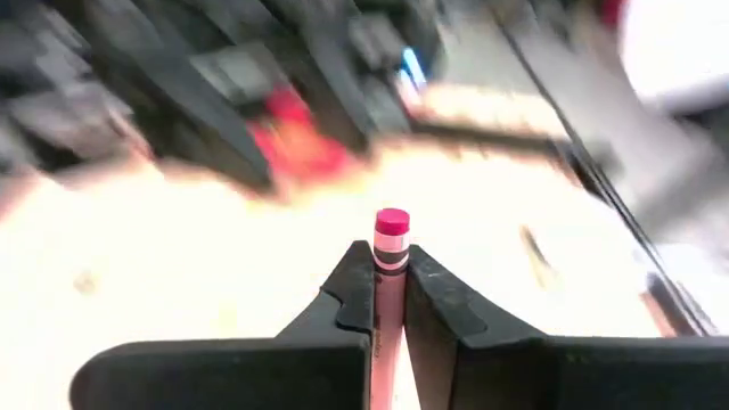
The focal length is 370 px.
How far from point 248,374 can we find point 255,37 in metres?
0.159

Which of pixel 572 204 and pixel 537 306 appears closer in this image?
pixel 537 306

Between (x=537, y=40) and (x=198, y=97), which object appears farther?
(x=537, y=40)

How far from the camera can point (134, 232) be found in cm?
38.9

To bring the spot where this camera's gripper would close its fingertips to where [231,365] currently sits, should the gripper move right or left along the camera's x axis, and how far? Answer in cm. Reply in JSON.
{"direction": "left", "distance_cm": 2.2}

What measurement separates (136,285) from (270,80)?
0.276 metres

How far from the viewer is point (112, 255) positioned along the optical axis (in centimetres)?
36.5

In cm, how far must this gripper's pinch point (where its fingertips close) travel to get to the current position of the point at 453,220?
38.1

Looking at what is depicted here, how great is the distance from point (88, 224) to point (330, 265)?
25.9 centimetres

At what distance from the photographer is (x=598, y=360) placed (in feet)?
0.115

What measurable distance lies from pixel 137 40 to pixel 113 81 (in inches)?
0.71

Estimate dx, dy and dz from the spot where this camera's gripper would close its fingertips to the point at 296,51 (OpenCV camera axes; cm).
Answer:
(-3.9, -8.4, 5.3)

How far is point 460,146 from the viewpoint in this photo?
0.596m

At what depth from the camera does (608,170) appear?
1.910ft

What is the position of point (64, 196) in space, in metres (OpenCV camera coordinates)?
(-0.333, -0.006, 0.412)

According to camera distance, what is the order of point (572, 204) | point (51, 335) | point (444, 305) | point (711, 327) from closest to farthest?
point (444, 305) → point (51, 335) → point (711, 327) → point (572, 204)

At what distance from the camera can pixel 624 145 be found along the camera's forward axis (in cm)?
245.0

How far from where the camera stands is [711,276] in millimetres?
449

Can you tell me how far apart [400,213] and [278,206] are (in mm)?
374

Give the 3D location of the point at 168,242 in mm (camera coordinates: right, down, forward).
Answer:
(-202, 42, 387)

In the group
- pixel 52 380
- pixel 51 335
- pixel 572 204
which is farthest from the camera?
pixel 572 204

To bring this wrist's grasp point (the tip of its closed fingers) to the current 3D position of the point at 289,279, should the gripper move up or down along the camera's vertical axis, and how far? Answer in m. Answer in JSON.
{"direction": "down", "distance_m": 0.060}

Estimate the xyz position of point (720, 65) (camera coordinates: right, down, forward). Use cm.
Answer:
(29.8, -11.3, 30.5)

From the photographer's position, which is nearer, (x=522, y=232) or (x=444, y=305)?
(x=444, y=305)

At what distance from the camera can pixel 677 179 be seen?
2.201 metres

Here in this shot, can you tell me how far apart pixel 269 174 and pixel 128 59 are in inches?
2.69

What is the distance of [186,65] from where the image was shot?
0.137 meters
